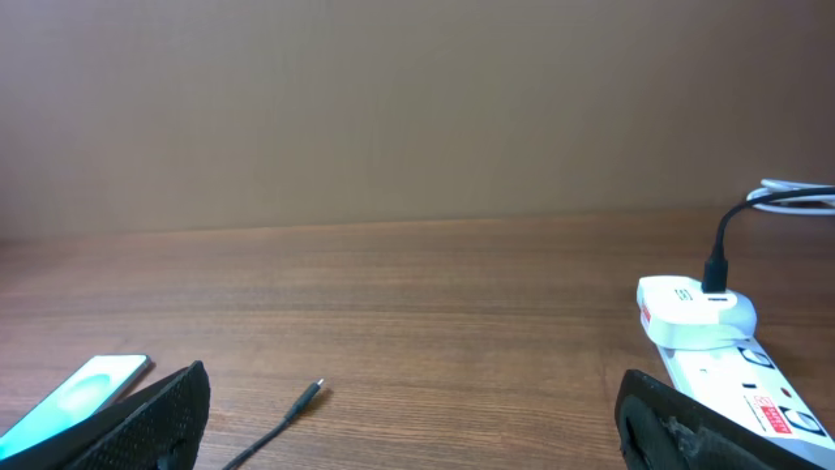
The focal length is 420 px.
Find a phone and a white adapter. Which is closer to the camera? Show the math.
Phone: pixel (108, 374), depth ≈ 39.4 cm
White adapter: pixel (692, 319), depth ≈ 29.5 cm
Depths: 29.5 < 39.4
Closer to the camera: white adapter
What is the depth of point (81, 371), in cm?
40.2
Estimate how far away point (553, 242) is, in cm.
53.2
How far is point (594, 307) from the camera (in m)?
0.403
